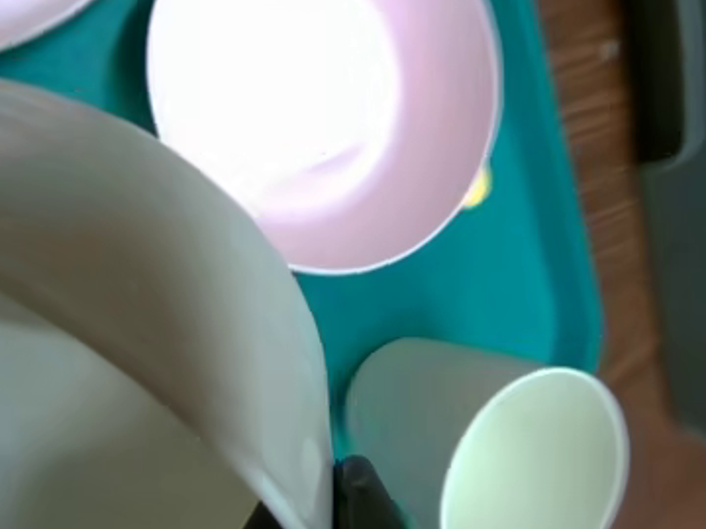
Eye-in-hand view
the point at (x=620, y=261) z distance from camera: 0.334 meters
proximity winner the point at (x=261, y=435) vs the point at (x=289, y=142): the point at (x=261, y=435)
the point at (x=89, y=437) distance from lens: 0.136 meters
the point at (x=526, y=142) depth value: 0.284 meters
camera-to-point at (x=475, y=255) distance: 0.286 meters
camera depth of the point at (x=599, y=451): 0.218 meters
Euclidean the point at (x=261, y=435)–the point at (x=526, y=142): 0.245 meters
